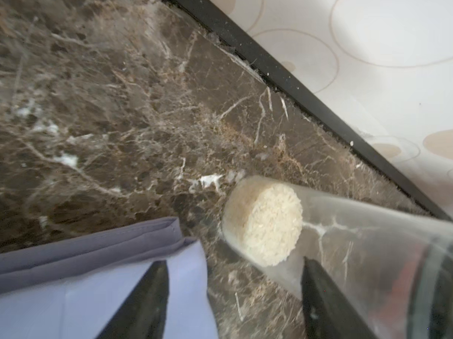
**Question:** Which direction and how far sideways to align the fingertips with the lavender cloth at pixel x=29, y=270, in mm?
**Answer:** 110 left

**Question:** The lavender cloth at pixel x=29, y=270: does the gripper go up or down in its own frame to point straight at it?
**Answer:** down

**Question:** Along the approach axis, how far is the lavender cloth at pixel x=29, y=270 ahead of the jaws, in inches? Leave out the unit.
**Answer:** 1.0

